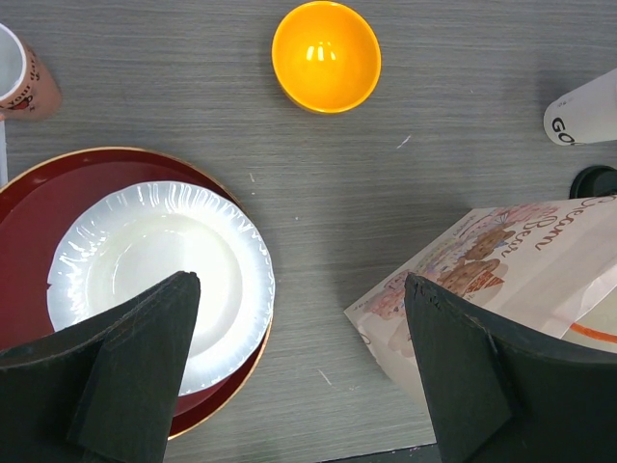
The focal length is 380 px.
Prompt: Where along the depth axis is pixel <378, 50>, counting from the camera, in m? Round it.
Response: 0.39

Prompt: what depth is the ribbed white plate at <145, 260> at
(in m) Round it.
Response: 0.38

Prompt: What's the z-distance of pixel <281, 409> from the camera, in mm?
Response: 432

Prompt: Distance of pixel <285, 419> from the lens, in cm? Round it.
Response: 43

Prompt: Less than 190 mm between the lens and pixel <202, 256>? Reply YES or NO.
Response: NO

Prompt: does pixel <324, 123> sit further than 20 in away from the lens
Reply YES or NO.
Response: NO

